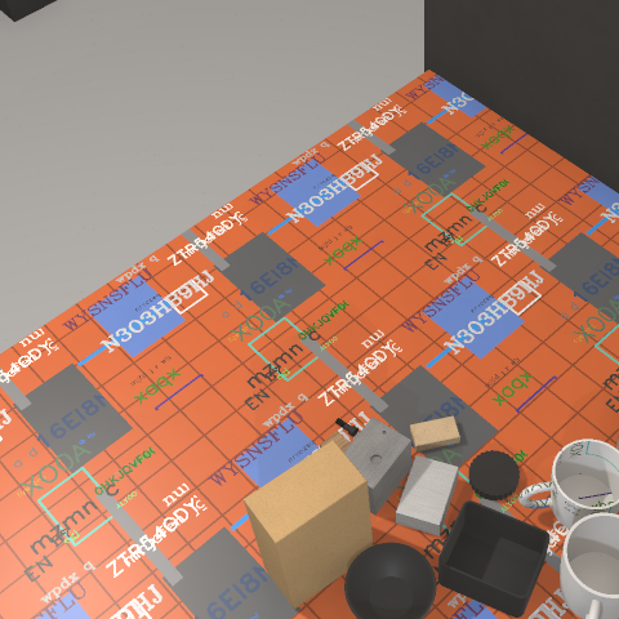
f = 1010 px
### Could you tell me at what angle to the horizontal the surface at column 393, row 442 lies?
0°

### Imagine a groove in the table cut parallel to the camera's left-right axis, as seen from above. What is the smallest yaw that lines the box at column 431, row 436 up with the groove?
10°

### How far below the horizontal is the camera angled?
53°

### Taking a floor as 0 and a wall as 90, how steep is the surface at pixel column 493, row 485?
0°

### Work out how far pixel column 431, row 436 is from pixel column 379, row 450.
9.1 cm

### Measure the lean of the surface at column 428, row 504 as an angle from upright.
90°

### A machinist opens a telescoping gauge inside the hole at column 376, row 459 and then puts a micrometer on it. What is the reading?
1.3 cm

